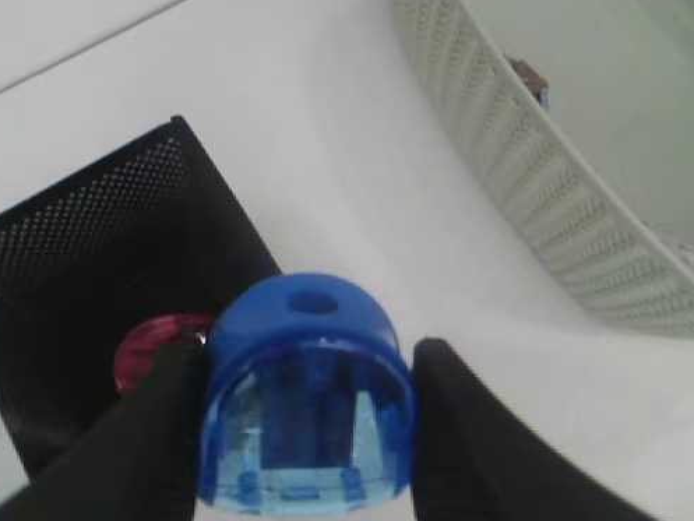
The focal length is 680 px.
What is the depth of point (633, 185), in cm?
28.2
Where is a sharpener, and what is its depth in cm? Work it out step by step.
Location: (306, 401)
Edge pixels: (207, 393), (414, 393)
Apparent span = 414 - 207 = 207 px
Real span: about 3.1 cm
Depth = focal length * real span / apparent span = 680 * 3.1 / 207 = 10.2 cm
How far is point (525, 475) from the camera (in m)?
0.077
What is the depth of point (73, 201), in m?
0.181
